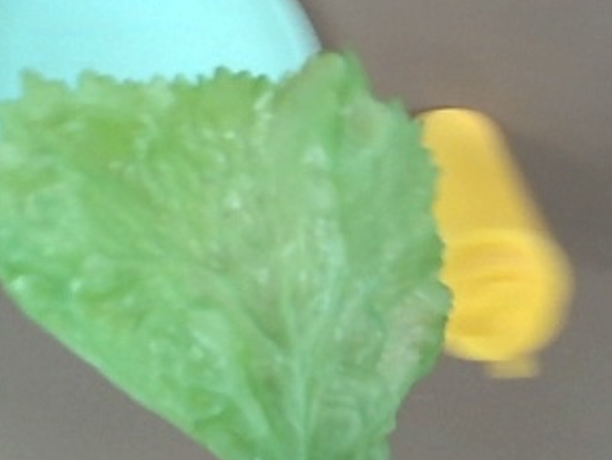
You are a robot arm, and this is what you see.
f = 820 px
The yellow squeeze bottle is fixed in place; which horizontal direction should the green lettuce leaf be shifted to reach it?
Right.
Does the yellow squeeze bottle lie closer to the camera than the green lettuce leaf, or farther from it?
Farther.
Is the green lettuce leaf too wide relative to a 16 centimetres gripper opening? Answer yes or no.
No.
